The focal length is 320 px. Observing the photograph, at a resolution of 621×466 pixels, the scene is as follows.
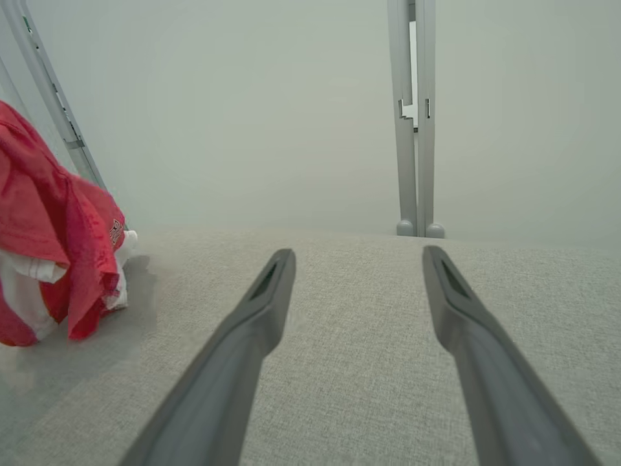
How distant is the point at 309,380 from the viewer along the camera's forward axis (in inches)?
9.25

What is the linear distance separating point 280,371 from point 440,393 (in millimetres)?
117

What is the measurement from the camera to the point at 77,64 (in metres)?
0.937

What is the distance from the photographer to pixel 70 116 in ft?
3.384

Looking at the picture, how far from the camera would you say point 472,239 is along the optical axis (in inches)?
26.34

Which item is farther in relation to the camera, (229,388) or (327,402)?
(327,402)

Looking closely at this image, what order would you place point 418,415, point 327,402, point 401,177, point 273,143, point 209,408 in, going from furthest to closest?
point 273,143, point 401,177, point 327,402, point 418,415, point 209,408

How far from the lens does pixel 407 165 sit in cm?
67.2

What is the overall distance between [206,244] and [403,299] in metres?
0.319

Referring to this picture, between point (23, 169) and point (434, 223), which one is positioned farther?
point (434, 223)

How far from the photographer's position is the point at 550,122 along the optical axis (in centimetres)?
51.0

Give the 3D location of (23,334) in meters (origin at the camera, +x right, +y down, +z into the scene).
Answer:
(-0.286, 0.101, 0.340)

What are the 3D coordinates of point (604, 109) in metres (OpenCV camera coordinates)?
(0.487, -0.206, 0.465)

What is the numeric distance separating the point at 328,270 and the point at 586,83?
1.728 ft

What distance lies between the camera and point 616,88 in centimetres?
44.6

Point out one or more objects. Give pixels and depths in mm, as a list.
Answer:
- garment (11,195): 250 mm
- grey upright post (415,130): 631 mm

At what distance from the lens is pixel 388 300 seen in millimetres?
295

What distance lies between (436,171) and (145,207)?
0.925m
